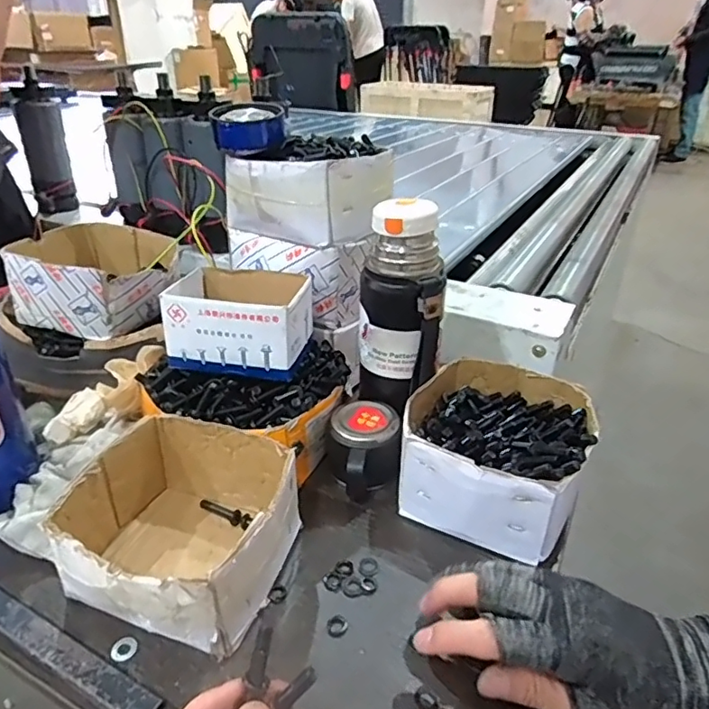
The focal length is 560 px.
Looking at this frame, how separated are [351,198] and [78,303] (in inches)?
11.87

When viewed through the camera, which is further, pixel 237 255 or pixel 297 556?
pixel 237 255

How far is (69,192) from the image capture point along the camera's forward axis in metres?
1.018

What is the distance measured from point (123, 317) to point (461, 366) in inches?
14.09

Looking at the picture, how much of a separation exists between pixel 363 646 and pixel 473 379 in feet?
0.869

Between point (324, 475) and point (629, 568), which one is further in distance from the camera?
point (629, 568)

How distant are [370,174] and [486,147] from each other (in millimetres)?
1754

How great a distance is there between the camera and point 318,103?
8.346ft

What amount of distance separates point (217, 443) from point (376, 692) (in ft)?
0.711

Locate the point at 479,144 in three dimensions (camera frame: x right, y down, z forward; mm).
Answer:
(467, -784, 2076)

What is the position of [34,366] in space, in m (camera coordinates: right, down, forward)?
(-0.330, 0.013, 0.574)

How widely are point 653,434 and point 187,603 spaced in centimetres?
166.6

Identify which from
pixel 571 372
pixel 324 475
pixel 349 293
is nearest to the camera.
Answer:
pixel 324 475

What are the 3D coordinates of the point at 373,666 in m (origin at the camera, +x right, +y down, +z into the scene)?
(0.012, 0.199, 0.355)

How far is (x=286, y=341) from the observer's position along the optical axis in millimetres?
464

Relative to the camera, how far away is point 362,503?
480 mm

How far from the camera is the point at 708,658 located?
1.037 ft

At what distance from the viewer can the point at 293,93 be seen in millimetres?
2603

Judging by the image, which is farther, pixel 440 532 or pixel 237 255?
pixel 237 255

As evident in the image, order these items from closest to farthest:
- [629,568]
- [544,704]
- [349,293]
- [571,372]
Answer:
[544,704], [349,293], [629,568], [571,372]

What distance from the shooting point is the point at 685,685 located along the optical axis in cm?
30.4

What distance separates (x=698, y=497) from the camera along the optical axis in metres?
1.525

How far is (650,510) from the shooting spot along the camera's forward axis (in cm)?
155.1
